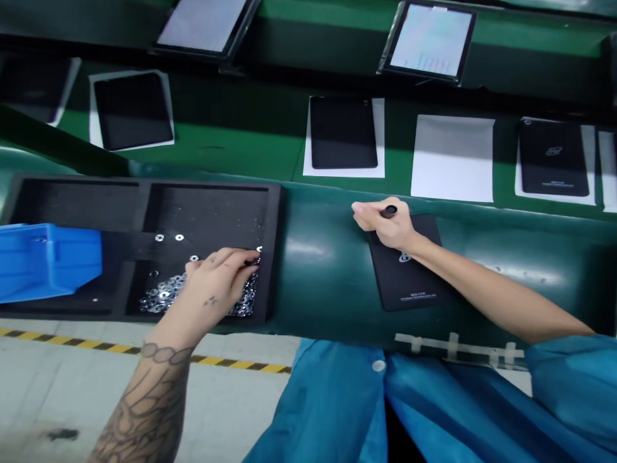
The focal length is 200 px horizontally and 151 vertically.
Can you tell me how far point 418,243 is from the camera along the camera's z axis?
260 millimetres

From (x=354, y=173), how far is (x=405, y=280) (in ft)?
0.898

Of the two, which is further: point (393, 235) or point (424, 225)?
point (424, 225)

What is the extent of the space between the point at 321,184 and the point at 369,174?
93 millimetres

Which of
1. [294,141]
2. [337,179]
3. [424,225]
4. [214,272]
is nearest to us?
[214,272]

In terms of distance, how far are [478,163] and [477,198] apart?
0.097 meters

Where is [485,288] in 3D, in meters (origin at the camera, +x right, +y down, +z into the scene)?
(0.232, 0.101, 0.227)

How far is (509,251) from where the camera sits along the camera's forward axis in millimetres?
300

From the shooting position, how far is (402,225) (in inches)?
9.44

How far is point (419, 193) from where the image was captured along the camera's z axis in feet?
1.119

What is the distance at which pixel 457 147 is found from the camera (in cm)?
34.3

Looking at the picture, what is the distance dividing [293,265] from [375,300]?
0.529ft

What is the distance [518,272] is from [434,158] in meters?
0.317

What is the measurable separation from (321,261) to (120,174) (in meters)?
0.383

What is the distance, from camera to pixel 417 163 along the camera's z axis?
35.3 cm

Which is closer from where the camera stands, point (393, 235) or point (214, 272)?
point (393, 235)

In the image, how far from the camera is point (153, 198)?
1.323 feet

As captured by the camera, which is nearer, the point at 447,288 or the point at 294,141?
the point at 447,288

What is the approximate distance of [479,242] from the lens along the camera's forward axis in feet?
1.029

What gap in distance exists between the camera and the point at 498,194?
1.037 ft

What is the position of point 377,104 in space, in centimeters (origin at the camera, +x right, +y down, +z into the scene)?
(13.9, -34.1, 38.3)

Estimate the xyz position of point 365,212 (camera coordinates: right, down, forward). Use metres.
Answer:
(0.068, -0.031, 0.231)

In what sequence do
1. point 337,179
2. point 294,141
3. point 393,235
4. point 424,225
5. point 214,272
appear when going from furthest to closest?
point 294,141 → point 337,179 → point 424,225 → point 214,272 → point 393,235
